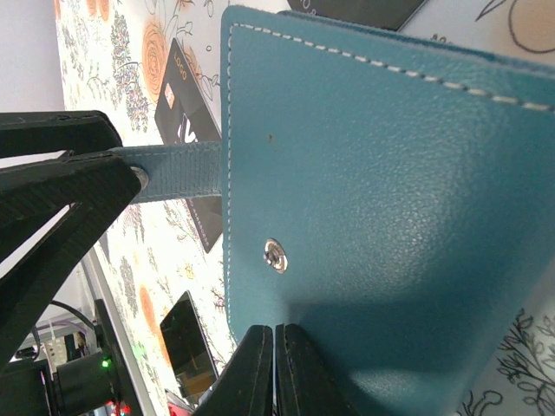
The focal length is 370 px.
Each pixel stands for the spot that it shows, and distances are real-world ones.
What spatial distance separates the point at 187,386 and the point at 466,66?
0.812ft

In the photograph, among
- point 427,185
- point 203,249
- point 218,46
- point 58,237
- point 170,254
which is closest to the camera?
point 427,185

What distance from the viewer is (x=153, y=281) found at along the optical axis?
270mm

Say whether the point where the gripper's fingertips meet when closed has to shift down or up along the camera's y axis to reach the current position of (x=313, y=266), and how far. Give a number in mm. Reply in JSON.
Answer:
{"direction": "up", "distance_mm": 22}

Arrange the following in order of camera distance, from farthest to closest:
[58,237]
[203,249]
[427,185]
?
[203,249]
[58,237]
[427,185]

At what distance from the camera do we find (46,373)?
0.401m

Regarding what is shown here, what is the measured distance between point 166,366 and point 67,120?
22.6cm

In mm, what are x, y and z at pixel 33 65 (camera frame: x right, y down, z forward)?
(-320, -187, 480)

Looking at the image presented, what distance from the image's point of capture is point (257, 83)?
0.079 metres

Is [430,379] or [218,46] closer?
[430,379]

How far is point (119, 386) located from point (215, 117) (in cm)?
41.5

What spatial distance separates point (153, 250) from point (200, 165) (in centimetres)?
15.7

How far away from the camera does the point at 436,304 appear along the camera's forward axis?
5.9 centimetres

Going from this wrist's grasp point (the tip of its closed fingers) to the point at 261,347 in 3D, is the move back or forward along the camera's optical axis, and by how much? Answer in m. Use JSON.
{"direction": "back", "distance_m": 0.017}

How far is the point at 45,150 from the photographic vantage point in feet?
0.363

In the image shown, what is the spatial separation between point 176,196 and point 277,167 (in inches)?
1.97

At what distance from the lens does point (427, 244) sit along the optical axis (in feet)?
0.188

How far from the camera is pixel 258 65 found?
78mm

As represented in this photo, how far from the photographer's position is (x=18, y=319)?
10.8 cm

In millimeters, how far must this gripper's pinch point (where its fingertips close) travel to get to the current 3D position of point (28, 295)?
75

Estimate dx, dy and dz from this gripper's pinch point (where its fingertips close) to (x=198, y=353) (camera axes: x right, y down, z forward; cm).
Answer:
(-4.6, 4.8, 11.5)

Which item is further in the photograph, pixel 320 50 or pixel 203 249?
pixel 203 249

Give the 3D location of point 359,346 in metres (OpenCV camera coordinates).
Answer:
(0.017, 0.028, 0.075)

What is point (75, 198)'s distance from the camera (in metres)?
0.100

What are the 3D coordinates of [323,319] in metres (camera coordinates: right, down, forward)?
(0.010, 0.025, 0.082)
